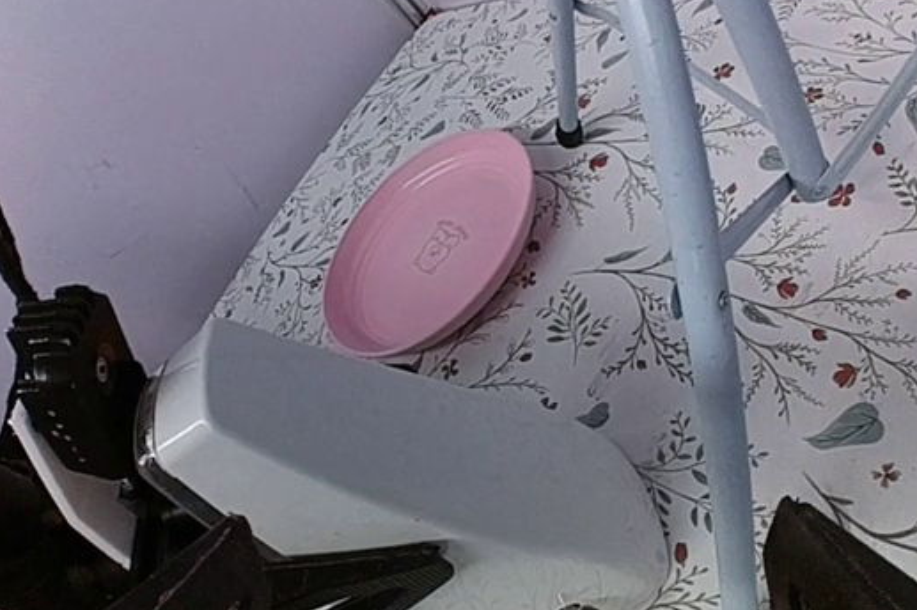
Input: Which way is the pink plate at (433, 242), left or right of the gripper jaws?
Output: left
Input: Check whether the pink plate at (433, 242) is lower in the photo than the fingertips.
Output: no
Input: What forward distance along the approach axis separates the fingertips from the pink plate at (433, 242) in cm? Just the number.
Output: 35.5
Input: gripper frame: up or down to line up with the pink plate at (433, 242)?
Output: down
